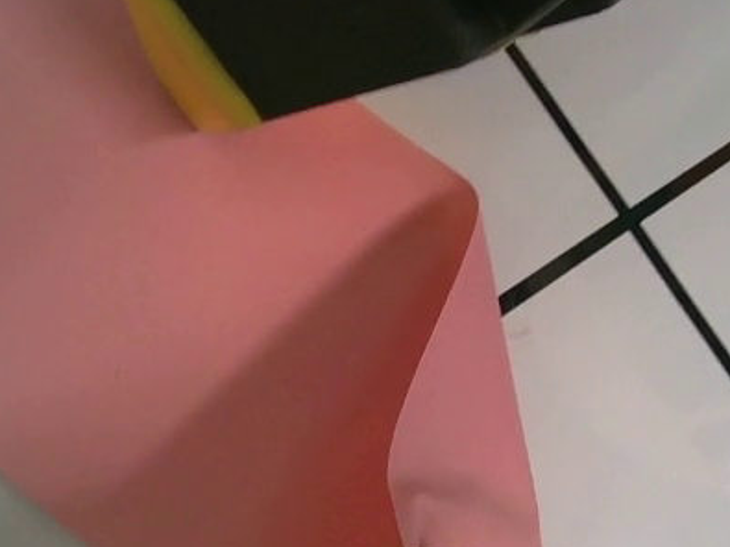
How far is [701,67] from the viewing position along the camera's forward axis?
7.21 inches

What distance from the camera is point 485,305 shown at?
14.9cm

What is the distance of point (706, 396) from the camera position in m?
0.155

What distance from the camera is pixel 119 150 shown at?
14.1 centimetres

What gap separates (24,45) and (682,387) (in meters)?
0.149

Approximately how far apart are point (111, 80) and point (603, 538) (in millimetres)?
131

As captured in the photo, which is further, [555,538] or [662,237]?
[662,237]

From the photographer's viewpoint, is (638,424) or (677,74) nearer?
(638,424)

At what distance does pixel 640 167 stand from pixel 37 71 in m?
0.129

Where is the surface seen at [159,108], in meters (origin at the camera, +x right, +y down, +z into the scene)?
(-0.039, -0.032, 0.145)

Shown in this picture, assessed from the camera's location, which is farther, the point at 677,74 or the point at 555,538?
the point at 677,74

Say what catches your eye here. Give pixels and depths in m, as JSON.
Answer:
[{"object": "paper", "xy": [189, 302], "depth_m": 0.135}]

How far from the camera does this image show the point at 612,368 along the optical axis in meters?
0.152

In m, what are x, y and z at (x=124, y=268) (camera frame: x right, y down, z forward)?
(-0.043, -0.001, 0.134)

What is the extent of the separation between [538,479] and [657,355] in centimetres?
4.0

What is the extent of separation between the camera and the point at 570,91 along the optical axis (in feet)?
0.560

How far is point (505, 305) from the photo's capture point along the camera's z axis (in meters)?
0.150

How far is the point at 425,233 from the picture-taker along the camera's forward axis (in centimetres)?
15.0
